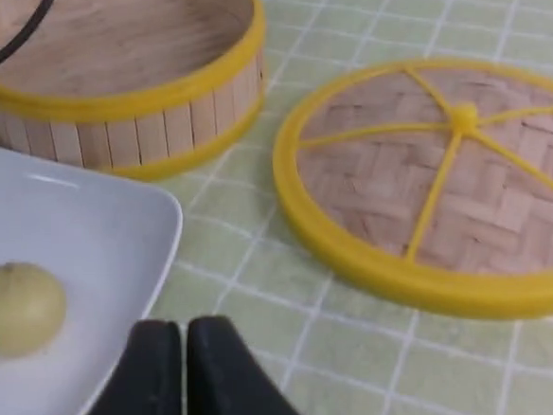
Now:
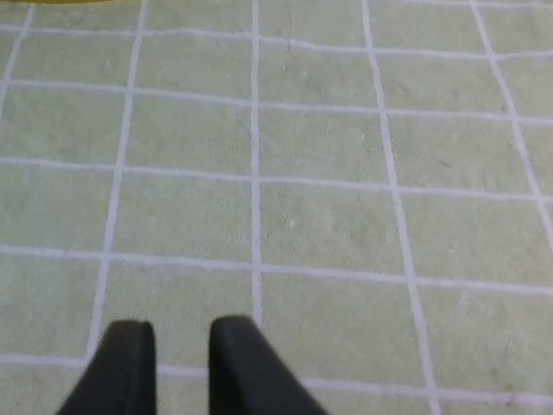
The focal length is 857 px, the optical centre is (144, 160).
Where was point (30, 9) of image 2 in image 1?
[414, 316]
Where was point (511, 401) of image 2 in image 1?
out of view
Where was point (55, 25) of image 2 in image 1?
[434, 338]
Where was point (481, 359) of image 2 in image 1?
out of view
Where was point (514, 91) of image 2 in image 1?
out of view
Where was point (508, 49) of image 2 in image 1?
out of view
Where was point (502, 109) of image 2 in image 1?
out of view
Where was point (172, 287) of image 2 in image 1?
out of view
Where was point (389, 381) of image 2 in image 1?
out of view
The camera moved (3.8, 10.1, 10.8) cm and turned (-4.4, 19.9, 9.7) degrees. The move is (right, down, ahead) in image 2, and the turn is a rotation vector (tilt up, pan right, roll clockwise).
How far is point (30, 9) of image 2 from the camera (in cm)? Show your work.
Same point in image 1: (414, 316)
Lens distortion: small
With the camera's turn undone = (414, 316) rotated by (4.4, -19.9, -9.7) degrees = (124, 222)
Disparity in y = 222 - 9 = 213 px
Pixels from centre = 222 - 160 = 62 px
Depth = (focal length * move down - pixels from centre * move ahead) / disparity = (857 * 10.1 - 62 * 10.8) / 213 = (8655.7 - 669.6) / 213 = 7986.1 / 213 = 37.5 cm
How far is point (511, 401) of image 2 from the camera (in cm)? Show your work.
Same point in image 1: out of view, so can't triangulate
Depth ~ 24.2 cm
